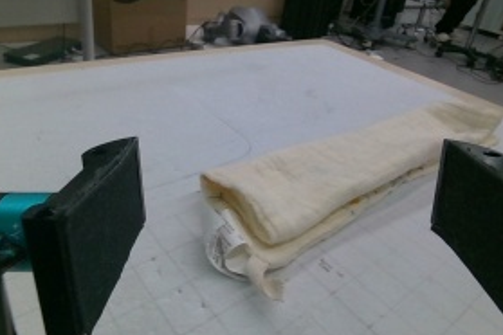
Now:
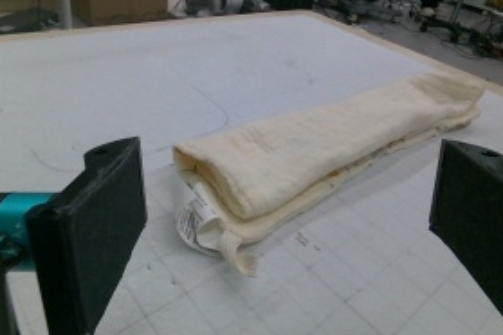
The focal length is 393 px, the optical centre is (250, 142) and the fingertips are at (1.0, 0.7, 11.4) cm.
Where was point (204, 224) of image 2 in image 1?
[232, 249]
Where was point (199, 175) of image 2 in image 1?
[225, 202]
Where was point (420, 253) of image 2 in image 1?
[442, 280]
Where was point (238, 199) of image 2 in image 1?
[264, 225]
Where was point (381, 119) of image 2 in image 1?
[399, 148]
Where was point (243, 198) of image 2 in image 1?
[268, 225]
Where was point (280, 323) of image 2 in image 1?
out of view
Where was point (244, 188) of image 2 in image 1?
[269, 214]
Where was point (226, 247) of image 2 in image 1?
[253, 272]
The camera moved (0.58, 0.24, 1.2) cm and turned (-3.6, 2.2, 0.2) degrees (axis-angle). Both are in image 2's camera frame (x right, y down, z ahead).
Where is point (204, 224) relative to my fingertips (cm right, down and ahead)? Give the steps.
Same point in image 1: (232, 249)
Lens distortion: small
With the camera's turn undone = (232, 249) rotated by (3.6, -2.2, -0.2) degrees = (218, 223)
Disparity in x = 218 - 204 = 14 px
Pixels from centre = 218 - 250 = -32 px
Depth = (focal length · move right - pixels from centre · move ahead) / disparity = (393 · 0.58 - (-32) · 1.2) / 14 = (227.94 - (-38.4)) / 14 = 266.34 / 14 = 19.0 cm
Right of the camera = (x - centre x) · depth / focal length = (204 - 250) · 19.0 / 393 = -2.2 cm
Down from the camera = (y - centre y) · depth / focal length = (224 - 142) · 19.0 / 393 = 4.0 cm
Offset = (right, down, depth) - fingertips = (-2.2, 4.0, 19.0) - (1.0, 0.7, 11.4) = (-3.2, 3.3, 7.6) cm
Between the fingers? no
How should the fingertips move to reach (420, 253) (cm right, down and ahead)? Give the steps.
Same point in image 1: (442, 280)
Lens distortion: small
With the camera's turn undone = (442, 280) rotated by (3.6, -2.2, -0.2) degrees = (421, 250)
Disparity in y = 250 - 253 = -3 px, too small to triangulate
Estimated depth ≈ 22.2 cm
Right of the camera = (x - centre x) · depth / focal length = (420 - 250) · 22.2 / 393 = 9.6 cm
Down from the camera = (y - centre y) · depth / focal length = (253 - 142) · 22.2 / 393 = 6.3 cm
Offset = (right, down, depth) - fingertips = (9.6, 6.3, 22.2) - (1.0, 0.7, 11.4) = (8.6, 5.6, 10.8) cm
Between the fingers? no
